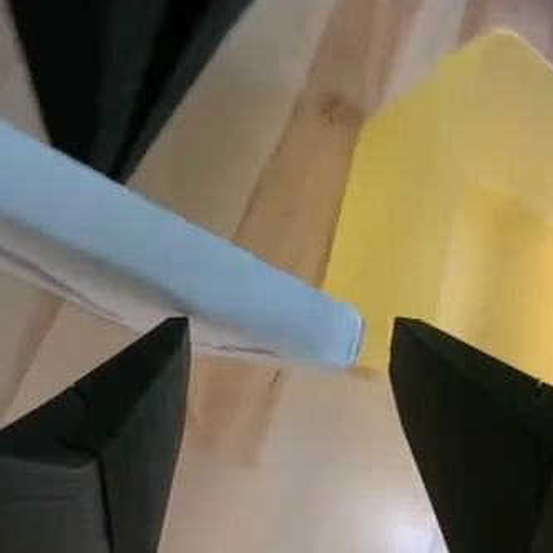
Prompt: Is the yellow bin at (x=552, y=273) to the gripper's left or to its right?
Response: right

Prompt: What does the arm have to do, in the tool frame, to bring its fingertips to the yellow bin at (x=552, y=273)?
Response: right by 6.0 inches, then down by 2.1 inches, then forward by 6.8 inches

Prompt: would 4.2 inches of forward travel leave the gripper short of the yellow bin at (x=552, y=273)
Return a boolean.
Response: true

